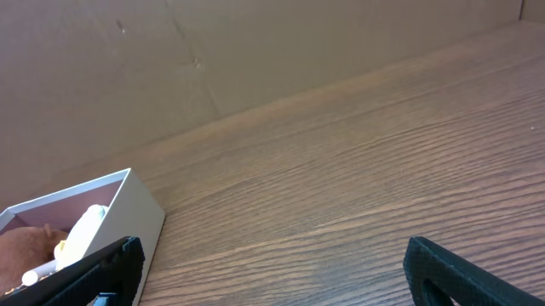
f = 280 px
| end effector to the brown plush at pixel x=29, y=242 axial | 7.1 in |
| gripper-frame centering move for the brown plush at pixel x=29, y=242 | Left 11.5 in and down 6.5 in |
